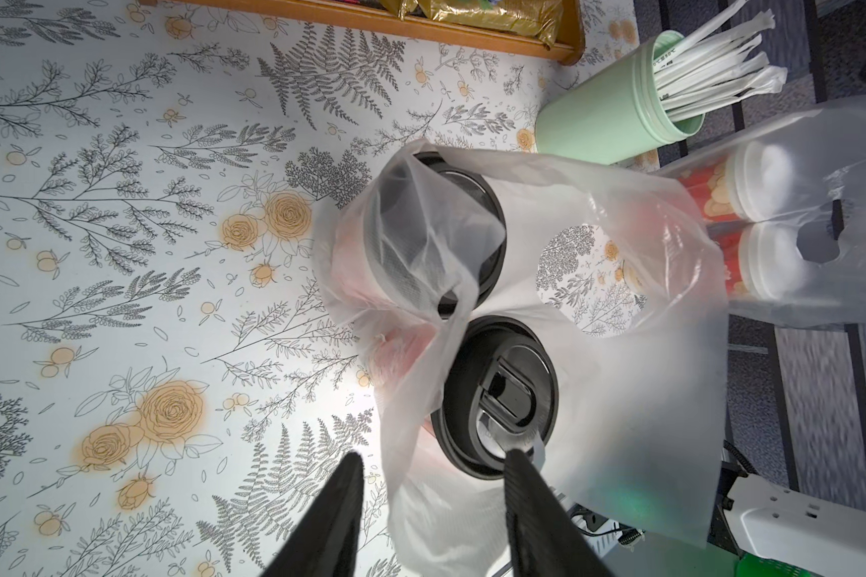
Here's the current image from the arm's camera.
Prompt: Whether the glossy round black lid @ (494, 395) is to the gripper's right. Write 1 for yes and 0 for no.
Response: 1

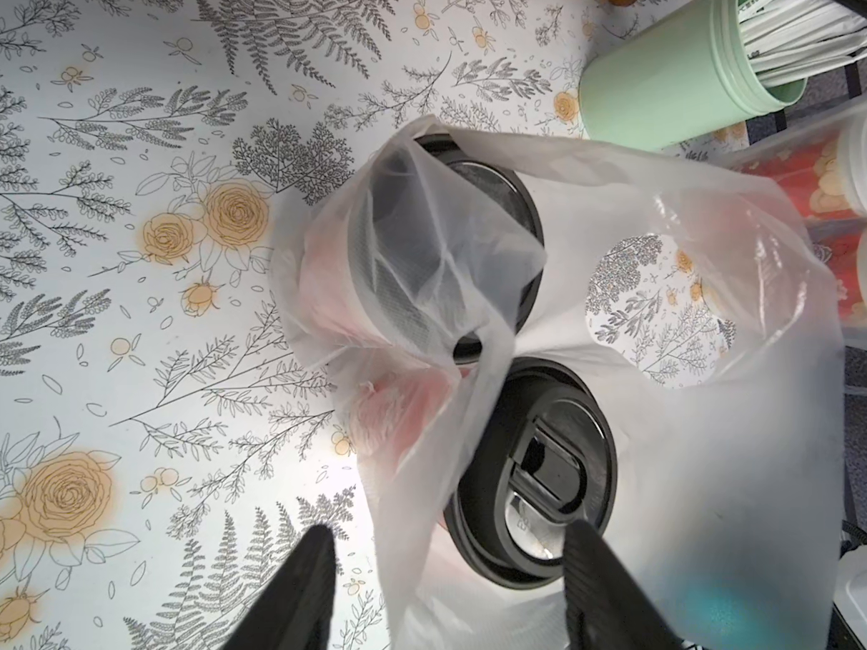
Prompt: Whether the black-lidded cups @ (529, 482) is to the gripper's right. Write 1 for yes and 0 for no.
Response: 1

